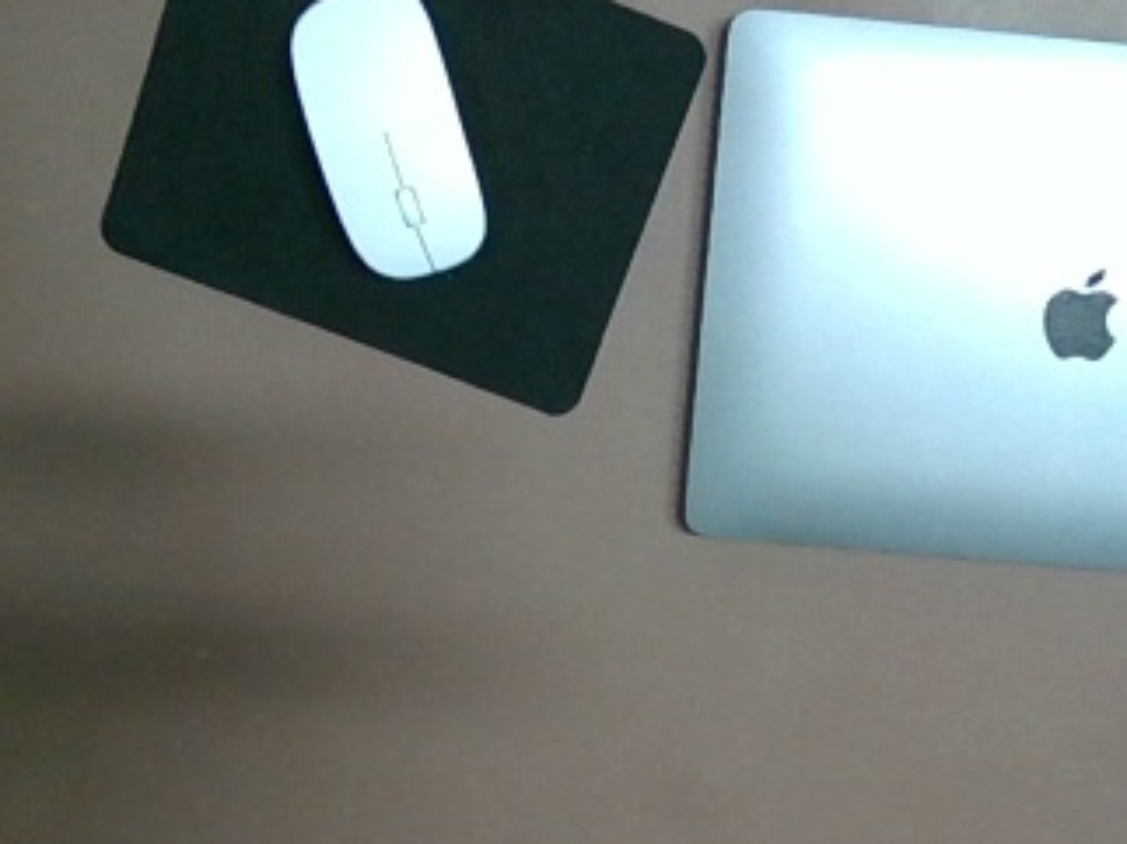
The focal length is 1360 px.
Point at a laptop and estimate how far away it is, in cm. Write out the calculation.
Pixel: (1055, 299)
Endpoints: (1060, 565), (1108, 46)
Span in the image = √((1108 - 1060)² + (565 - 46)²) = 521 px
Real span ≈ 20.9 cm
Distance = focal length × real span / span in the image = 1360 × 20.9 / 521 = 54.6 cm
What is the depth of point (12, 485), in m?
0.570
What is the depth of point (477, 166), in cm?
54.1
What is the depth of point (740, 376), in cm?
55.3
